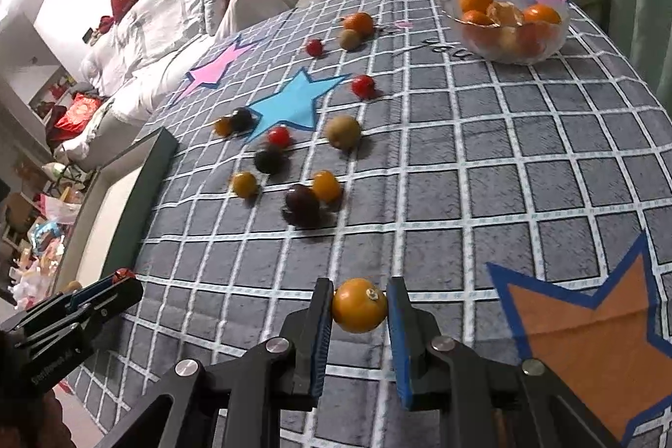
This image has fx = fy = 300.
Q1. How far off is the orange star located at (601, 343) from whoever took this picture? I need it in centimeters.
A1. 10

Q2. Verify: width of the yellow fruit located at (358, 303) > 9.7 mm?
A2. yes

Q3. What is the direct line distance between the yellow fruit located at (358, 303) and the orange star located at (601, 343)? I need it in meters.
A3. 0.12

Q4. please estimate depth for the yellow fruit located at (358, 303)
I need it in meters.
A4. 0.10

